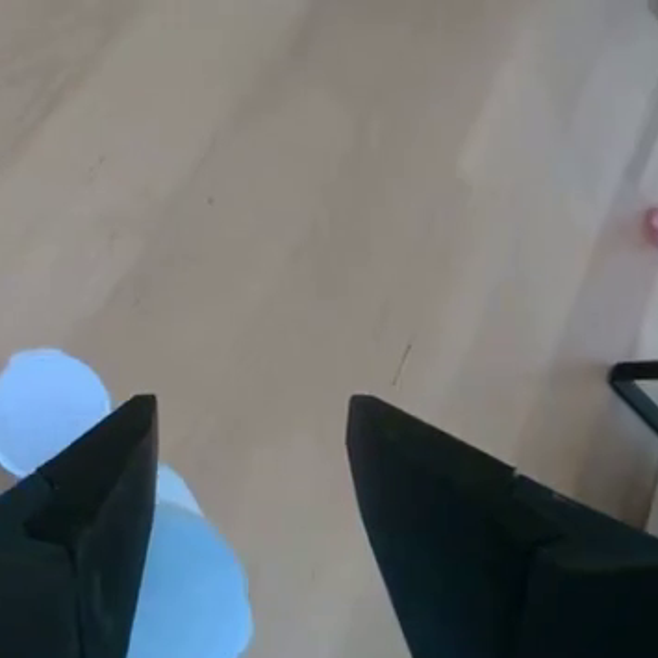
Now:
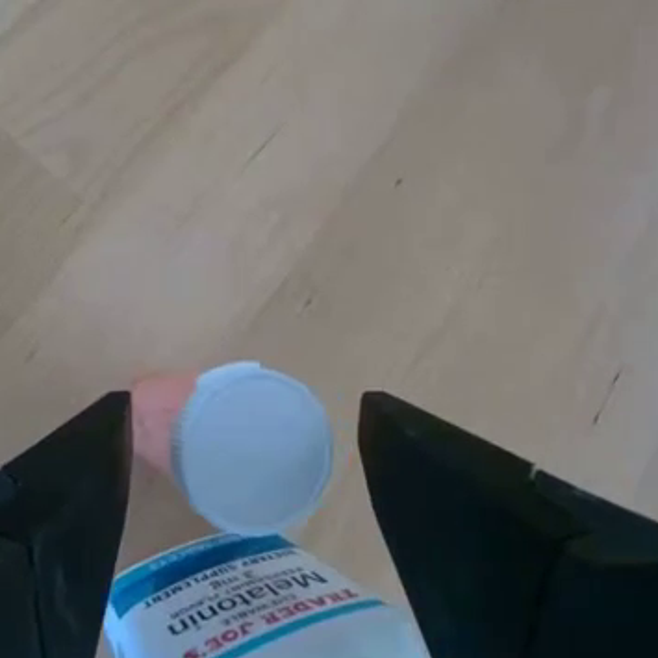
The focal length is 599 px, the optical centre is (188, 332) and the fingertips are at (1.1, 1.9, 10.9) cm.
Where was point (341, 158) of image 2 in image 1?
[162, 178]
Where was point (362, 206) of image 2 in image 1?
[182, 218]
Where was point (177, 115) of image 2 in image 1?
[12, 151]
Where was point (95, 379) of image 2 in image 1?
out of view
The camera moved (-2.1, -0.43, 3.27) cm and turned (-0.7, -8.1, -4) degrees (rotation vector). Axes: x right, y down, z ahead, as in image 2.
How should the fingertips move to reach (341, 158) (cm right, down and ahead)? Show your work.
Same point in image 1: (162, 178)
Lens distortion: small
Corrected for the turn = (162, 178) rotated by (0.7, 8.1, 4) degrees = (258, 171)
Disparity in x = 258 - 341 = -83 px
Pixels from centre = 258 - 188 = 70 px
Depth = (focal length * move right - pixels from centre * move ahead) / disparity = (599 * (-2.1) - 70 * 3.27) / (-83) = (-1257.9 - 228.9) / (-83) = -1486.8 / (-83) = 17.9 cm
Right of the camera = (x - centre x) * depth / focal length = (341 - 188) * 17.9 / 599 = 4.6 cm
Down from the camera = (y - centre y) * depth / focal length = (158 - 332) * 17.9 / 599 = -5.2 cm
Offset = (right, down, depth) - fingertips = (4.6, -5.2, 17.9) - (1.1, 1.9, 10.9) = (3.5, -7.1, 7.0) cm
Between the fingers? no
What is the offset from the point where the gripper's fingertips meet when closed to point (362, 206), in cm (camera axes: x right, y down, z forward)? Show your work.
Same point in image 1: (182, 218)
Lens distortion: small
Corrected for the turn = (182, 218) rotated by (0.7, 8.1, 4) degrees = (276, 212)
Disparity in x = 276 - 362 = -86 px
Pixels from centre = 276 - 188 = 88 px
Depth = (focal length * move right - pixels from centre * move ahead) / disparity = (599 * (-2.1) - 88 * 3.27) / (-86) = (-1257.9 - 287.76) / (-86) = -1545.66 / (-86) = 18.0 cm
Right of the camera = (x - centre x) * depth / focal length = (362 - 188) * 18.0 / 599 = 5.2 cm
Down from the camera = (y - centre y) * depth / focal length = (206 - 332) * 18.0 / 599 = -3.8 cm
Offset = (right, down, depth) - fingertips = (5.2, -3.8, 18.0) - (1.1, 1.9, 10.9) = (4.1, -5.7, 7.1) cm
Between the fingers? no
